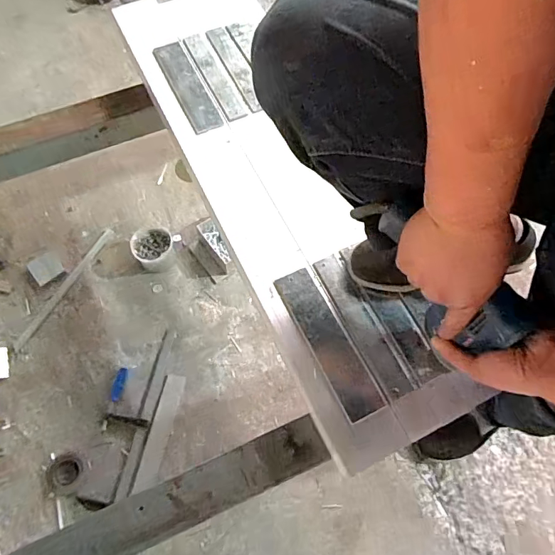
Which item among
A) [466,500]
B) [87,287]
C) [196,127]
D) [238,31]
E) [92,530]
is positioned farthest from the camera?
[87,287]

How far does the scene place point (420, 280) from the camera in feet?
1.316

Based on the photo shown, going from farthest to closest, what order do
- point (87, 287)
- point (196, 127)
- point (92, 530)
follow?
point (87, 287) > point (196, 127) > point (92, 530)

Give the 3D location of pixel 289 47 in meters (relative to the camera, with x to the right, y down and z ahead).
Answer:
(0.010, -0.180, 0.338)

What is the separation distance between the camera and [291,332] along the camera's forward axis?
676 mm

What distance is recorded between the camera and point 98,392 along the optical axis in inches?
47.01

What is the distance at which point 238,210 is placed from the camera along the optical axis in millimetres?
777

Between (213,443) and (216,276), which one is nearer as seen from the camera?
(213,443)

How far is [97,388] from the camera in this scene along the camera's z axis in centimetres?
119.6

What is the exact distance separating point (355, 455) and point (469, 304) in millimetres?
328

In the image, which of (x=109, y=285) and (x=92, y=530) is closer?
(x=92, y=530)

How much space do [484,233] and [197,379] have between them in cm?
97.4

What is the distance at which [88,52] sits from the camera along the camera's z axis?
1.717m

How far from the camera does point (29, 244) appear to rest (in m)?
1.347

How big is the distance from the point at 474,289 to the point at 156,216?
1.165 metres

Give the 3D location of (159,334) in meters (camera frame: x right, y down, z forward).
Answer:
(-0.339, 0.165, 1.245)

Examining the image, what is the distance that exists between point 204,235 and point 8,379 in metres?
0.672

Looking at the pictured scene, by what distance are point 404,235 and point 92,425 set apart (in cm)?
107.1

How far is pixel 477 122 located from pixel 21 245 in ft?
4.626

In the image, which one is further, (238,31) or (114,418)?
(114,418)

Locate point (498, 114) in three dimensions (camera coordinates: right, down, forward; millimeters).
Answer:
(140, -103, 274)

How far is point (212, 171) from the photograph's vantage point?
803 mm

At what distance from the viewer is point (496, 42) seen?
0.775 feet
